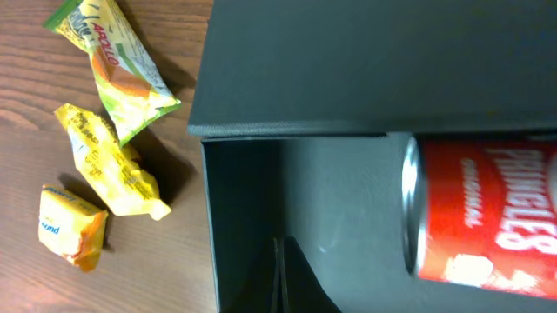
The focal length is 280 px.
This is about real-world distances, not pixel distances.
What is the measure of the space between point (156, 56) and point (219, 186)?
13.9 centimetres

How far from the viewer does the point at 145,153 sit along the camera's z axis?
0.23m

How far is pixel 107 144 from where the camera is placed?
0.21 metres

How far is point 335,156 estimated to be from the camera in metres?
0.18

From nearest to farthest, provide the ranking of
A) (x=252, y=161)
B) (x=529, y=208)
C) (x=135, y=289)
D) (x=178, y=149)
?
1. (x=529, y=208)
2. (x=252, y=161)
3. (x=178, y=149)
4. (x=135, y=289)

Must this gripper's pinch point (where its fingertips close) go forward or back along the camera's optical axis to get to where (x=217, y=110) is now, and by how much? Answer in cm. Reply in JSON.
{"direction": "forward", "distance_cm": 2.0}

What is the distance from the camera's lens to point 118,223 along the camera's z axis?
0.26m

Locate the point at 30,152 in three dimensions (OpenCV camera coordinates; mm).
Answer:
(-246, -3, 280)

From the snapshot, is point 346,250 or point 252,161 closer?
point 252,161

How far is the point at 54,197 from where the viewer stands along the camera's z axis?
9.76 inches

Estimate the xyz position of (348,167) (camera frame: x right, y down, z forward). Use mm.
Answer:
(47, 8, 182)

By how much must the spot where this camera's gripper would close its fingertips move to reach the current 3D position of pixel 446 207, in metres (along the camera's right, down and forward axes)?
(0.061, -0.016, 0.005)

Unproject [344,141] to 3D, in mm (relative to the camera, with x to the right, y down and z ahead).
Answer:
(43, -9, 180)

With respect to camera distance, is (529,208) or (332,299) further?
(332,299)

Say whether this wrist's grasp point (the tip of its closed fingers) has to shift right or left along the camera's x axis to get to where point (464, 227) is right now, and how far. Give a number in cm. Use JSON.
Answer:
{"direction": "right", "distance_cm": 6.6}

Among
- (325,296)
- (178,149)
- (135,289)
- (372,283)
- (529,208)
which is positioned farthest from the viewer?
(135,289)

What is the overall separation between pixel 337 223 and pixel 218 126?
4.58 inches

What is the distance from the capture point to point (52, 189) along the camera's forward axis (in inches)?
10.08

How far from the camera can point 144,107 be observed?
0.630 feet

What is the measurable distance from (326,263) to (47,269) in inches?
12.05

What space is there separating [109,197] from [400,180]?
8.24 inches

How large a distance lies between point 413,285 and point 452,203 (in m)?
0.11

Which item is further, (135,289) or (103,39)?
(135,289)

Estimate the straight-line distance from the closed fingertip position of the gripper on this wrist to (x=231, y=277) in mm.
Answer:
57

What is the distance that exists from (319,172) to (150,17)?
0.17 metres

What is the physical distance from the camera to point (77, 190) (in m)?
0.27

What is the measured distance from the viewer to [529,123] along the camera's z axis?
86 mm
